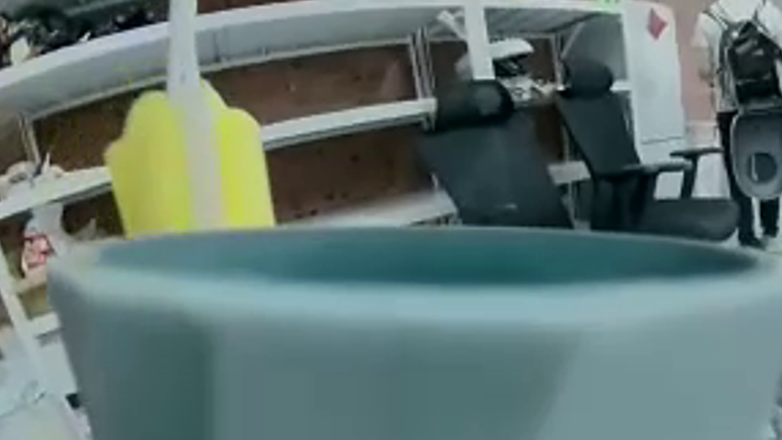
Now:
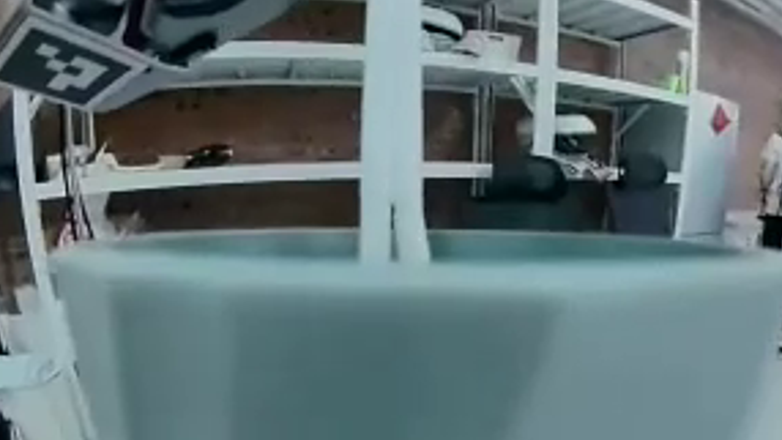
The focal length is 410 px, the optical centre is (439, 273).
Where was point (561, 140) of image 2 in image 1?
[501, 65]
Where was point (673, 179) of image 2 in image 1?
[621, 86]
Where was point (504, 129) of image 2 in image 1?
[443, 69]
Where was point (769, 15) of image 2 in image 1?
out of view
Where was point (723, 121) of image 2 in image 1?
[659, 25]
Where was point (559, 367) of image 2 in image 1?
moved
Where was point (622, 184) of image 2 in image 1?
[569, 94]
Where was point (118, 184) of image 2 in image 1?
[67, 189]
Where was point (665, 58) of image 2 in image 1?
out of view
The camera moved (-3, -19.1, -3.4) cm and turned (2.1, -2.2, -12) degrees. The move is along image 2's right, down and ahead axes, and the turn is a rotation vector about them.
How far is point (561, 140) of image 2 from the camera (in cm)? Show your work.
Same point in image 1: (501, 65)
Lens distortion: too large to triangulate
Depth ≈ 177.9 cm
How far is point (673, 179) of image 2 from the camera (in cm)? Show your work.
Same point in image 1: (621, 86)
Lens distortion: too large to triangulate
Depth ≈ 203.8 cm
